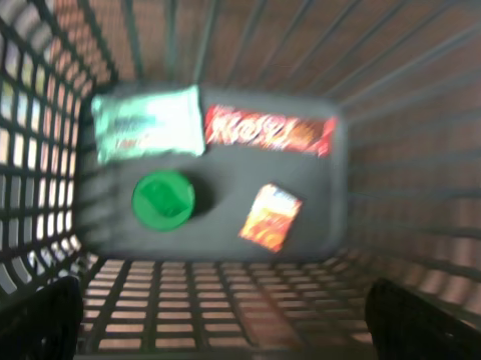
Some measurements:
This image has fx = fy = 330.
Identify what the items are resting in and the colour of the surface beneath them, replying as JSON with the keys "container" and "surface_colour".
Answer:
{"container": "basket with slatted sides", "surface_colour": "dark grey"}
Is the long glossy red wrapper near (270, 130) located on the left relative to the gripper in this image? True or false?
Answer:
false
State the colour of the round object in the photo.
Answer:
The round object is bright green.
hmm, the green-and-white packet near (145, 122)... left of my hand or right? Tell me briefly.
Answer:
Going by the photo, left.
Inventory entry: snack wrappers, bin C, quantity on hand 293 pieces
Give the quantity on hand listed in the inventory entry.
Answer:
293 pieces
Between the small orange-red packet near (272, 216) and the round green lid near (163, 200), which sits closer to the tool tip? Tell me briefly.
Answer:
The nearer one: the round green lid.
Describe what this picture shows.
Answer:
Seen from above, a dark slatted basket holds a pale green packet, a long red wrapper, a round green object and a small orange-red packet, with dark gripper tips at the lower corners.
